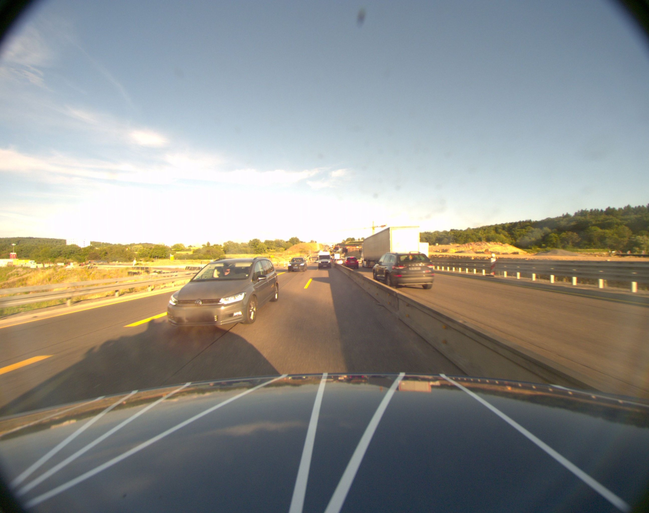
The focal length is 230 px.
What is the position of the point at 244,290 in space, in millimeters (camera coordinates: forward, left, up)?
(5418, 1930, -740)

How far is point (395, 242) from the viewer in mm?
17696

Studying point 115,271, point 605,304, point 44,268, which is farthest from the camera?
point 44,268

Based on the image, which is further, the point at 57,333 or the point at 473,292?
the point at 473,292

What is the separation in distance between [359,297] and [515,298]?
17.7 feet

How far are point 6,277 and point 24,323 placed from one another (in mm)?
107218

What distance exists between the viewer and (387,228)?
65.5 feet

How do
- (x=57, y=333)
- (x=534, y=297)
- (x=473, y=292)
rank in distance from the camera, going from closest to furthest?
(x=57, y=333), (x=534, y=297), (x=473, y=292)

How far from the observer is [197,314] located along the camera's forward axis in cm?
468

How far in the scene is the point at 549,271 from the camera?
11186mm

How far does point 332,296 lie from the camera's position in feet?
31.7

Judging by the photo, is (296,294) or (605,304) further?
(296,294)

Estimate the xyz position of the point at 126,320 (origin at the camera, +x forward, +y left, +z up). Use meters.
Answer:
(6.84, 5.99, -1.84)

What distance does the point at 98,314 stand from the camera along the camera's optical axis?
312 inches

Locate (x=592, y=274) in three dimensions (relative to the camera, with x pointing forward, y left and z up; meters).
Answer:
(9.30, -10.88, -0.62)

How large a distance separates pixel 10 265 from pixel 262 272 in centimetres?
12603

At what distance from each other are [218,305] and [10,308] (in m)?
7.67

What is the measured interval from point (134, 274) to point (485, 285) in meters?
60.1

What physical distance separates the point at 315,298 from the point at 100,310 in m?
7.97

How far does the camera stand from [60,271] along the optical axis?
64.9 m

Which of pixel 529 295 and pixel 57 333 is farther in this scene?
pixel 529 295

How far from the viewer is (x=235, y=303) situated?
505 cm

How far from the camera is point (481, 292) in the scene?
9.40 m
